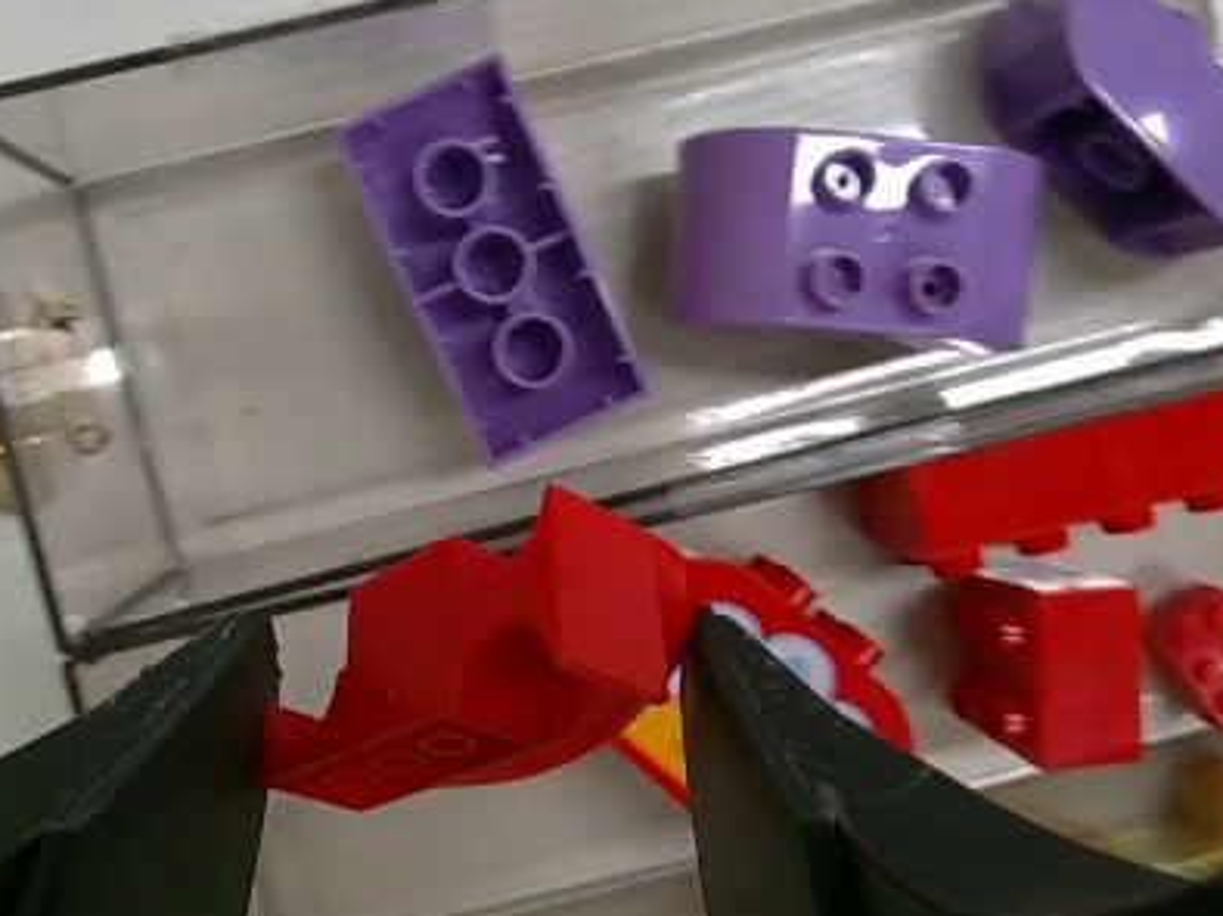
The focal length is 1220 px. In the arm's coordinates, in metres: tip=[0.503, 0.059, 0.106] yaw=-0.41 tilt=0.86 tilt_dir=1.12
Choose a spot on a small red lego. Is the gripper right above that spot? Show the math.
Small red lego: at (1218, 662)
Spot straight below the gripper: (473, 640)
Gap right in the image ≈ 0.143 m
Gap up in the image ≈ -0.016 m
Image right, in the arm's axes = (cos(yaw), sin(yaw)) = (cos(-0.41), sin(-0.41)) = (0.917, -0.399)
Image up, in the arm's axes = (-sin(yaw), cos(yaw)) = (0.399, 0.917)
Move = gap right × image right + gap up × image up = 0.143 × (0.917, -0.399) + (-0.016) × (0.399, 0.917) = (0.125, -0.072) m
Target = tip + move = (0.503, 0.059) + (0.125, -0.072) = (0.628, -0.013) m
Length of the move = √(0.125² + (-0.072)²) = 0.144 m
Lined up (within 0.02 m)? 0.144 ≥ 0.02, so no
